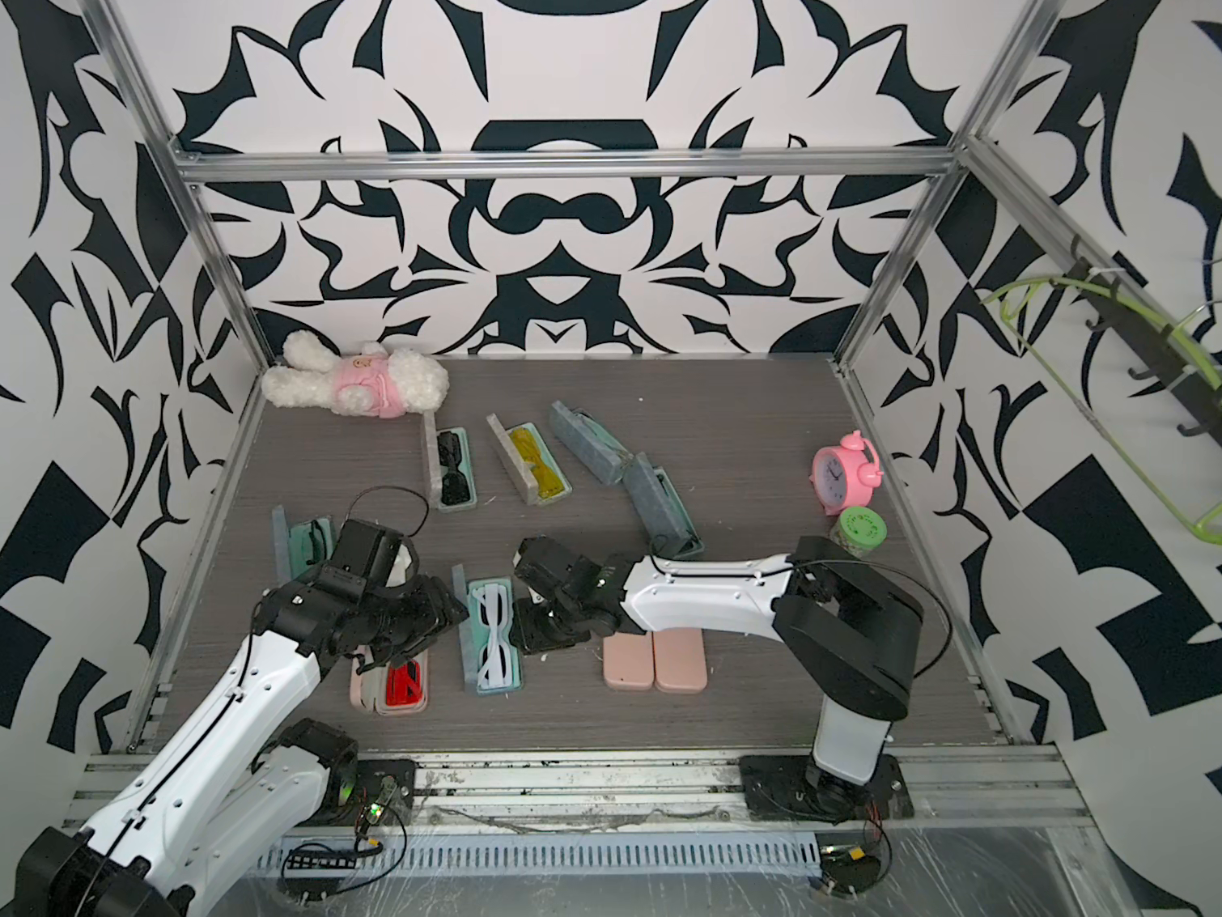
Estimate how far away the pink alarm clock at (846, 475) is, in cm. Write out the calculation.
Physical span ≈ 12.4 cm
Edges: (813, 492), (880, 458)
Span in pixels = √((880 − 813)² + (492 − 458)²) = 75 px
Focal length ≈ 610 px
Depth = focal length × physical span ÷ span in pixels = 610 × 12.4 ÷ 75 = 100.9 cm
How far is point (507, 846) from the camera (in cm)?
72.0
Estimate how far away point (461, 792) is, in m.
0.763
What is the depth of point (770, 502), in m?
1.016
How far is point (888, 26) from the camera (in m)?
0.818
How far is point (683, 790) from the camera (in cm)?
76.4
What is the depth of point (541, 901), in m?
0.686
